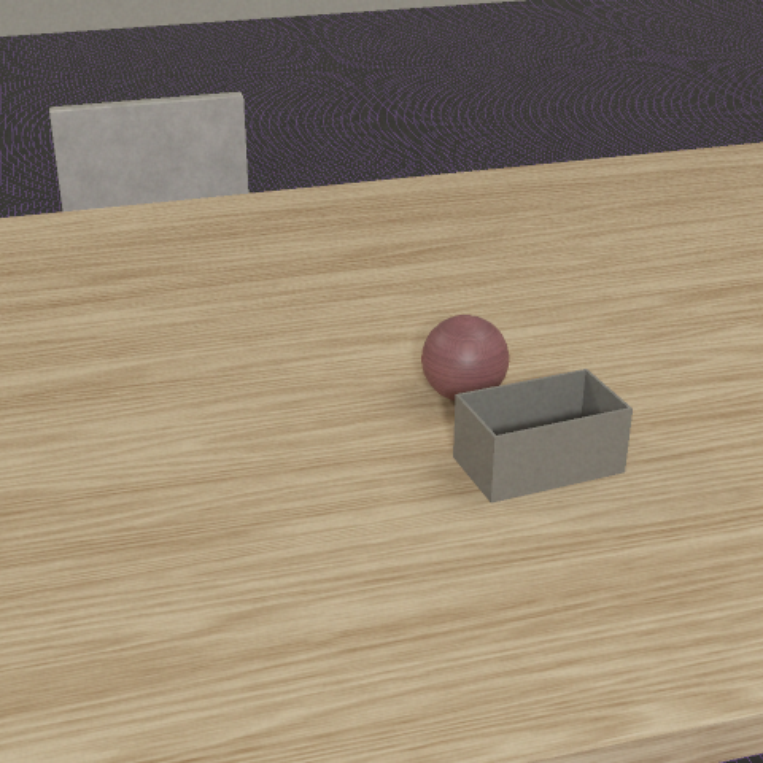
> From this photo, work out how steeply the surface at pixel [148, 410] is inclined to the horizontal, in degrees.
0
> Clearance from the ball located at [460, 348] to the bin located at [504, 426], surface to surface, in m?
0.04
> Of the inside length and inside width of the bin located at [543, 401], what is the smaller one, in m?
0.05
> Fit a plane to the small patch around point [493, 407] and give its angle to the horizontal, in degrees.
90
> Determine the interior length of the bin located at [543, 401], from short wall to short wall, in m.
0.08
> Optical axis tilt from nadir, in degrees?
61
